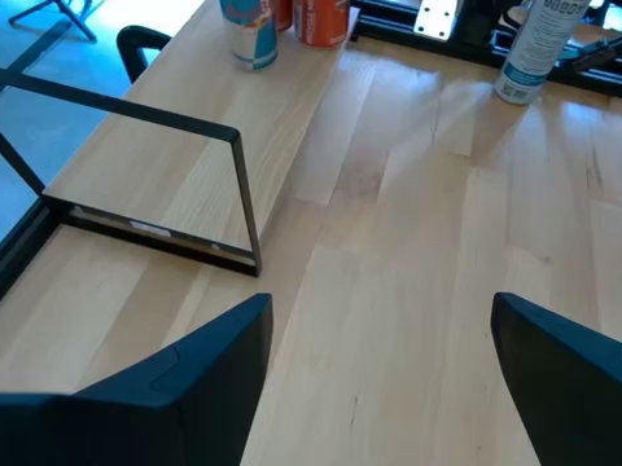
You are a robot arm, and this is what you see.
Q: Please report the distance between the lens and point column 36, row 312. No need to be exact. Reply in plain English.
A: 37cm or so.
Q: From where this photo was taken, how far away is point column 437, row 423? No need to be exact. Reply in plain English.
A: Approximately 33cm.
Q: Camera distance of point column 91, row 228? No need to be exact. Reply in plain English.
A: 41cm, roughly.
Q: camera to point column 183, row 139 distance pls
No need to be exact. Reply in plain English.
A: It's 42cm away.
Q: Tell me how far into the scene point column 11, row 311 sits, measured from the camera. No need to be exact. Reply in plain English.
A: Roughly 37cm.
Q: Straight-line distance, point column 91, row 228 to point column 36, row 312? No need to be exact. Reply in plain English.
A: ~9cm
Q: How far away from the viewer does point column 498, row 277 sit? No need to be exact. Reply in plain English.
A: I'd say 40cm.
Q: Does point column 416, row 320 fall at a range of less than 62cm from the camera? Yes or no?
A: Yes
